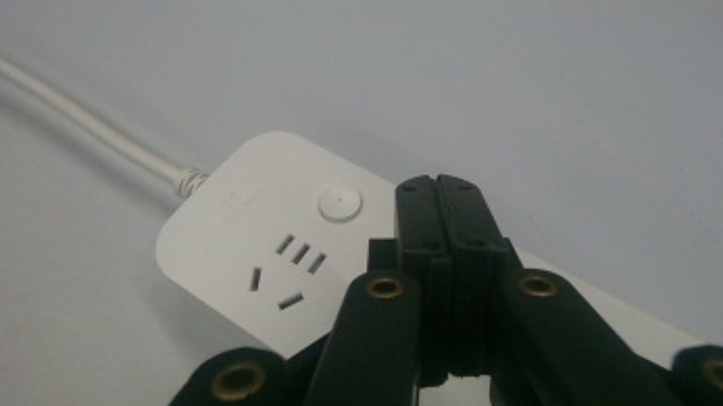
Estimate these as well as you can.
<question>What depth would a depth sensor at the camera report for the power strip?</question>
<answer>145 mm.</answer>
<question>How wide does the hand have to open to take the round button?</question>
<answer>Somewhere near 14 mm.</answer>
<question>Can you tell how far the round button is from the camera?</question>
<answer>I'd estimate 154 mm.</answer>
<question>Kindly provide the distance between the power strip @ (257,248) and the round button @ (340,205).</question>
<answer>Looks like 31 mm.</answer>
